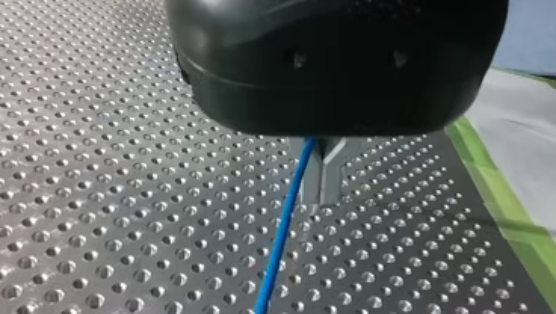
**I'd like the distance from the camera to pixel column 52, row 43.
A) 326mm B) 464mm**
B)

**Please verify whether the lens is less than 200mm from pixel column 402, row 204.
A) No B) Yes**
A)

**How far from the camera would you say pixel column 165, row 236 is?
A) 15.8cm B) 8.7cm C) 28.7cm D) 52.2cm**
C)

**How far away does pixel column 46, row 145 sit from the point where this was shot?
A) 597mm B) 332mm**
B)

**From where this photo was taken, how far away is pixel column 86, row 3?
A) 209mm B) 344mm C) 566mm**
C)

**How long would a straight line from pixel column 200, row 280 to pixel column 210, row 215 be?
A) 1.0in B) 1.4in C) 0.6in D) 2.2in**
D)

